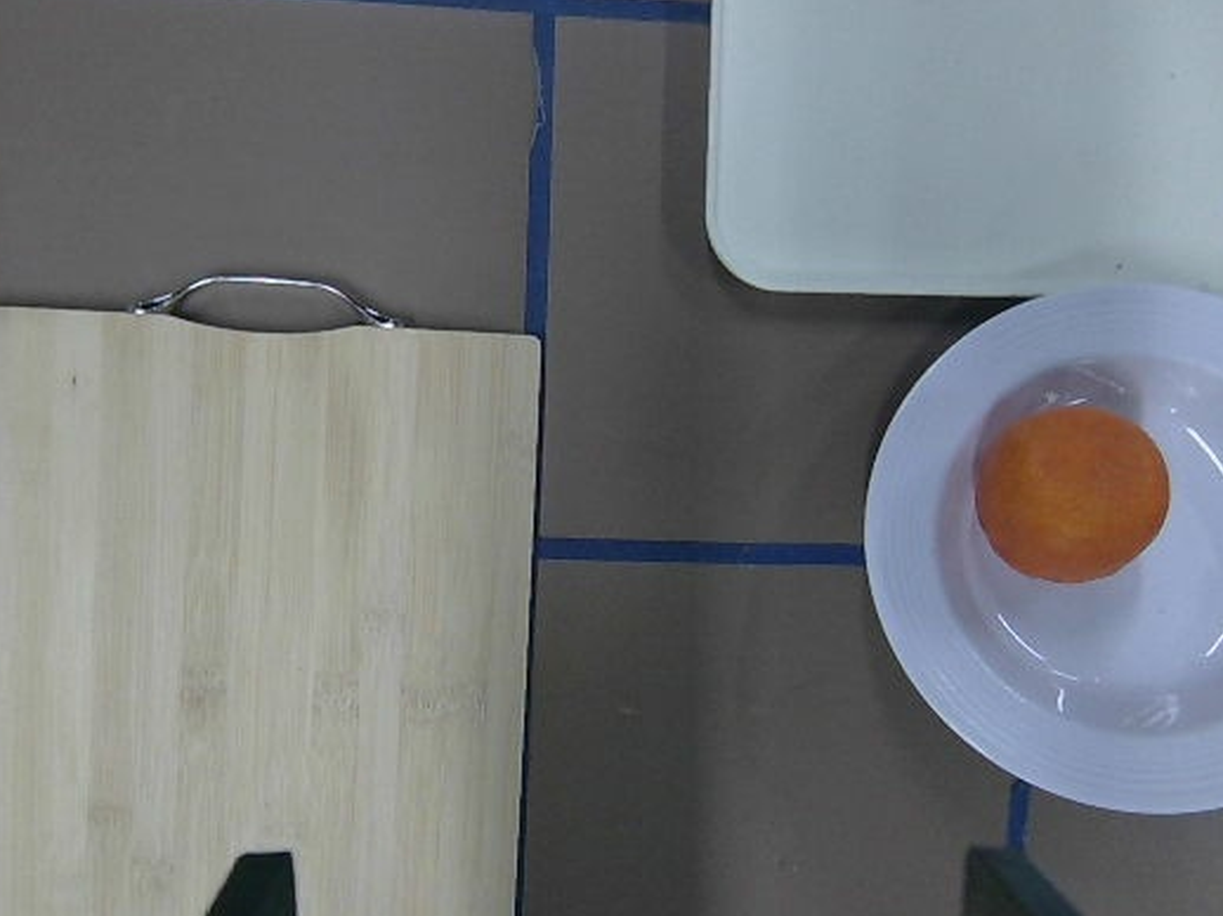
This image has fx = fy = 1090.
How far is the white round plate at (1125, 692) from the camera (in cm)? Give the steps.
Actual size ≈ 23.2 cm
Opposite edges: (1074, 293), (1074, 799)
Size in the image = 799 − 293 = 506 px
Depth = focal length × actual size ÷ size in the image = 1090 × 23.2 ÷ 506 = 50.0 cm
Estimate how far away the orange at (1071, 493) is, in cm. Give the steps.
Actual size ≈ 7.6 cm
Opposite edges: (1071, 407), (1071, 581)
Size in the image = 581 − 407 = 174 px
Depth = focal length × actual size ÷ size in the image = 1090 × 7.6 ÷ 174 = 47.6 cm
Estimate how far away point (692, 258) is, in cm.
49.5
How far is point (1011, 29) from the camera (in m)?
0.49
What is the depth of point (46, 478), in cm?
47.2
